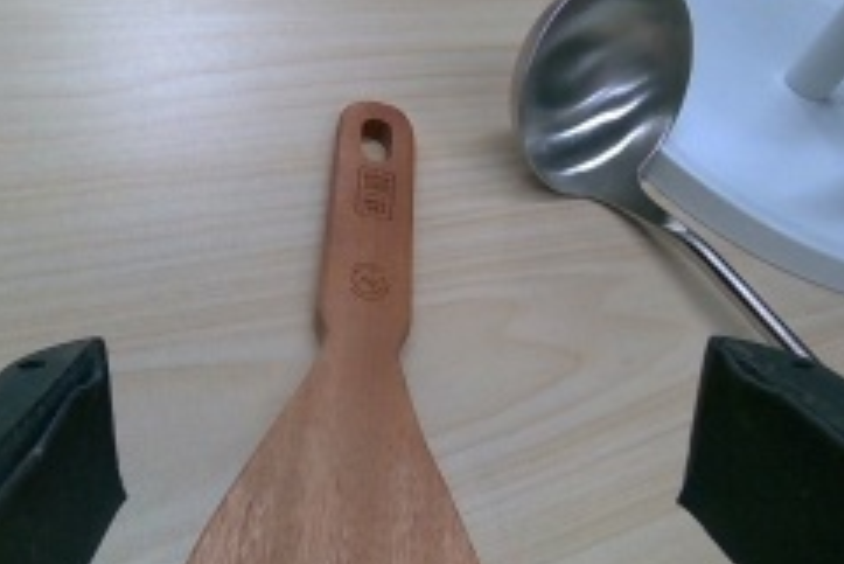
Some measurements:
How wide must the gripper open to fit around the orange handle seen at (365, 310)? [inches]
0.9 inches
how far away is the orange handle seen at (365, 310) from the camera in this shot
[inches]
7.6 inches
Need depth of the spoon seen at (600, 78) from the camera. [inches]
9.3 inches
